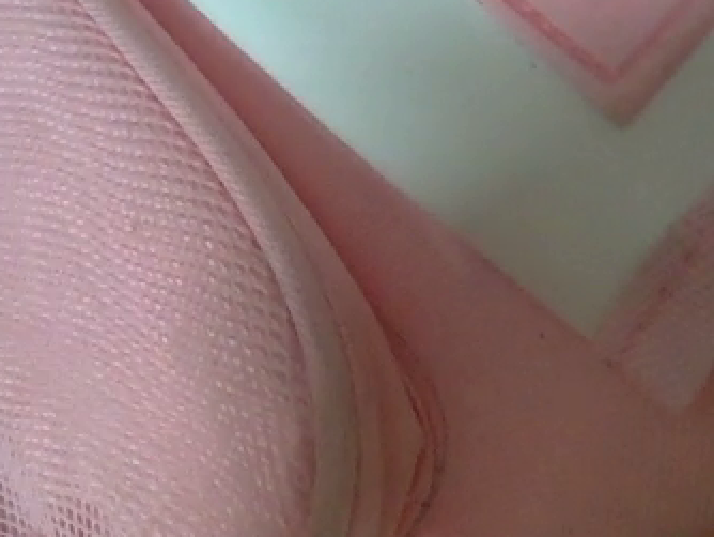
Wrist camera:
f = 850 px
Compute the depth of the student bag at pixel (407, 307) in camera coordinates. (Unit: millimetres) Around 105 millimetres.
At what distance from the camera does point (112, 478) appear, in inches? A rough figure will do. Around 5 inches.
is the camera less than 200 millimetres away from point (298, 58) Yes.
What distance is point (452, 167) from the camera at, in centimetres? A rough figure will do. Around 10 centimetres.
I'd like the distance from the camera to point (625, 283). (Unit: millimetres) Around 89 millimetres.
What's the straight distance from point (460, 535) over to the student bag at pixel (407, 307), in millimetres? Around 29 millimetres.
